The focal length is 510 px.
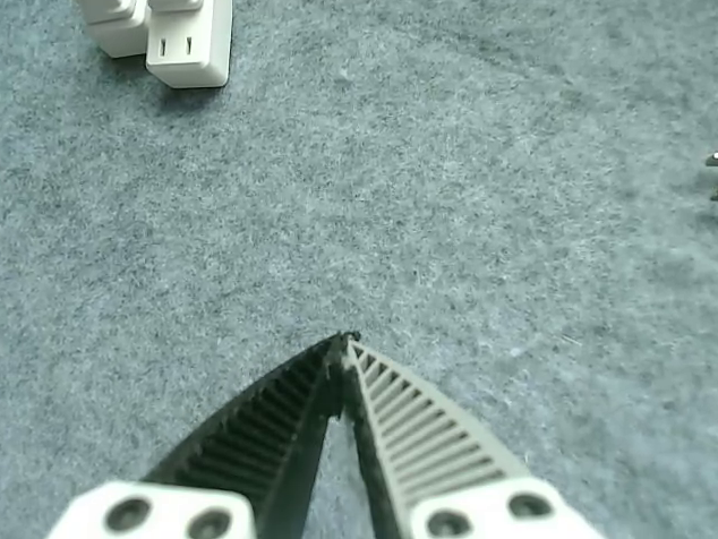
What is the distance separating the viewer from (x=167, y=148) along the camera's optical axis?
0.726 ft

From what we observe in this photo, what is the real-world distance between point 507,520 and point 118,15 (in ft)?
0.767

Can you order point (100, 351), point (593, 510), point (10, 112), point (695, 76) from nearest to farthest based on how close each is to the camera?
point (593, 510)
point (695, 76)
point (100, 351)
point (10, 112)

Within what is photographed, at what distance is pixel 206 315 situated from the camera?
19.8 centimetres

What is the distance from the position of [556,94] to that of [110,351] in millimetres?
197

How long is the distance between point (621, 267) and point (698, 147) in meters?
0.050

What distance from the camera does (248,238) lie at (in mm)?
202

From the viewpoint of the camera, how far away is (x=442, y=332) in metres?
0.176

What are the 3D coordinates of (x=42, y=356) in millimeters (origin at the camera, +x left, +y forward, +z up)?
(129, 208, -35)

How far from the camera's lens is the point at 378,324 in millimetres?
182

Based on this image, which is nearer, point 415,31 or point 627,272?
point 627,272

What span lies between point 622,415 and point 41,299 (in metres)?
0.224

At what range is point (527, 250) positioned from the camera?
6.98 inches

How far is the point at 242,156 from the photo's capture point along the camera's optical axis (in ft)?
0.696

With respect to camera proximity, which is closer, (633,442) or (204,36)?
(633,442)

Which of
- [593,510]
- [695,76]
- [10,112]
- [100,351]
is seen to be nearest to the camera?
[593,510]

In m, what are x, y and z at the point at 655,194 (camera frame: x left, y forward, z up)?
(-0.100, 0.173, 0.025)

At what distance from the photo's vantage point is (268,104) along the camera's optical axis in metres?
0.216

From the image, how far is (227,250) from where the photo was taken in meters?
0.203

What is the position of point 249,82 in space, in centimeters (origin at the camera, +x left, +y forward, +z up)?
(4.7, 22.1, 8.1)

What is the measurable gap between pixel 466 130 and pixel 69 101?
0.603 ft

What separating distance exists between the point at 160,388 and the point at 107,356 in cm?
2.8

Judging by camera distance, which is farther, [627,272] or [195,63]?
[195,63]
